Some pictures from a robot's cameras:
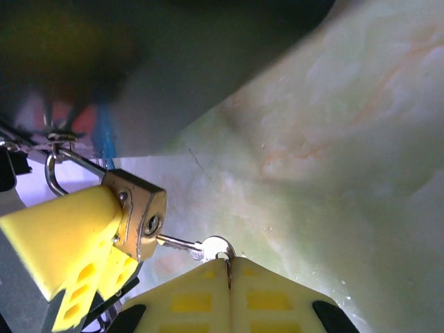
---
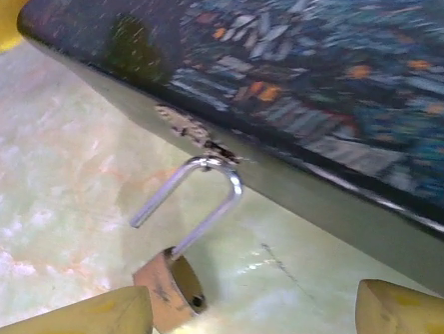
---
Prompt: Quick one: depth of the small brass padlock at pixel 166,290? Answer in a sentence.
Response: Measured from the camera, the small brass padlock at pixel 166,290 is 16.6 centimetres away.

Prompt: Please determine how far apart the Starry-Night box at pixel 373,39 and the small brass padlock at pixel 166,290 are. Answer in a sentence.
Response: The Starry-Night box at pixel 373,39 and the small brass padlock at pixel 166,290 sit about 12.5 centimetres from each other.

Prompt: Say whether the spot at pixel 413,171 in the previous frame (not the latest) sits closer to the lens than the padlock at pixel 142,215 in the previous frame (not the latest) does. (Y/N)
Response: Y

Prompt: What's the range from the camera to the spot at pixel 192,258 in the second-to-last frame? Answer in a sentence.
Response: The estimated depth of the spot at pixel 192,258 in the second-to-last frame from the camera is 18.6 centimetres.

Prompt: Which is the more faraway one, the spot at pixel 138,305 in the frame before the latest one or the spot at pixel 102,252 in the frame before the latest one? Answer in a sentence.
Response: Comparing the spot at pixel 102,252 in the frame before the latest one and the spot at pixel 138,305 in the frame before the latest one, the more distant object is the spot at pixel 102,252 in the frame before the latest one.

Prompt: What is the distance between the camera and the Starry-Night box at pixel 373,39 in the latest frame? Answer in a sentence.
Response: Measured from the camera, the Starry-Night box at pixel 373,39 in the latest frame is 9.4 centimetres away.

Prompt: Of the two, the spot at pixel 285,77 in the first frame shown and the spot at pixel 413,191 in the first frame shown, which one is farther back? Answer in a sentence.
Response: Of the spot at pixel 285,77 in the first frame shown and the spot at pixel 413,191 in the first frame shown, the one with the larger depth is the spot at pixel 285,77 in the first frame shown.

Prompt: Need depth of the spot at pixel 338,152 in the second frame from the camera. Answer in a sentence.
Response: From the lens, the spot at pixel 338,152 in the second frame is about 8.6 centimetres away.

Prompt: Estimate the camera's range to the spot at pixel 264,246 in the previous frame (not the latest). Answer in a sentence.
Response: The estimated depth of the spot at pixel 264,246 in the previous frame (not the latest) from the camera is 12.1 centimetres.

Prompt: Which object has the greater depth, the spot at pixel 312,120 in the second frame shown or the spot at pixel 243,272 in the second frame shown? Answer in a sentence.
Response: In terms of distance to the camera, between the spot at pixel 312,120 in the second frame shown and the spot at pixel 243,272 in the second frame shown the larger belongs to the spot at pixel 243,272 in the second frame shown.

